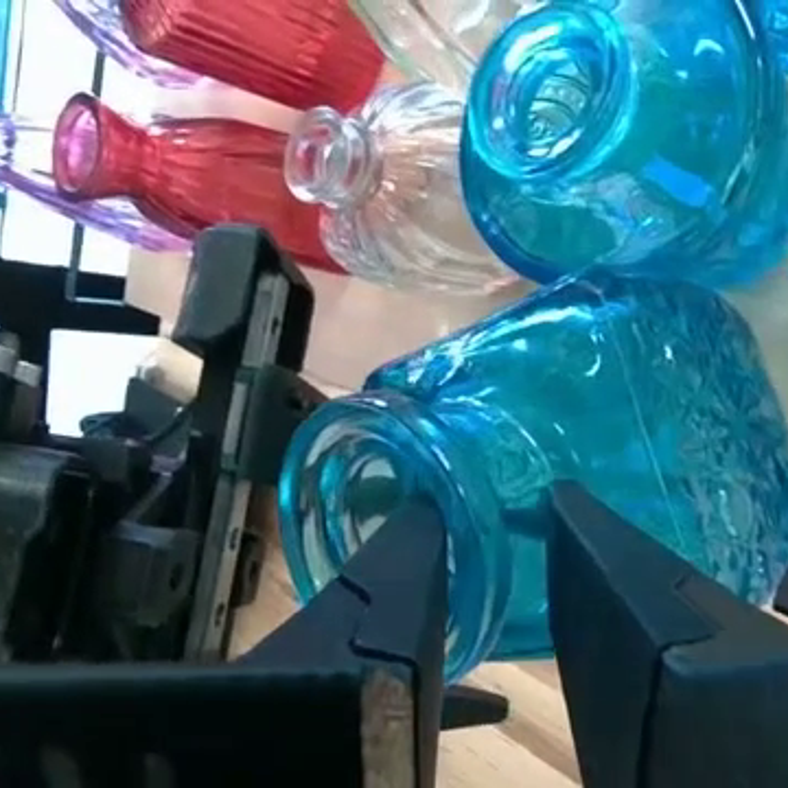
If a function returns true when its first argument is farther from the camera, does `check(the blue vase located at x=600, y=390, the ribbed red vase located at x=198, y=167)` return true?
No
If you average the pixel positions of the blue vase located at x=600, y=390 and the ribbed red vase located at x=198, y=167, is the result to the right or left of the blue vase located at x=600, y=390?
Left
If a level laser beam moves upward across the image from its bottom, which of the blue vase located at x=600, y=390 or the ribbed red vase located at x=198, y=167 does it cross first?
The blue vase
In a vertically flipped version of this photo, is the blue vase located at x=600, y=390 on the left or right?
Right
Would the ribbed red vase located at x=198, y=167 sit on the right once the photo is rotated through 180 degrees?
Yes
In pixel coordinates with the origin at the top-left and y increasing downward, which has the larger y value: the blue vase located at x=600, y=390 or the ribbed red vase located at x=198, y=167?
The blue vase
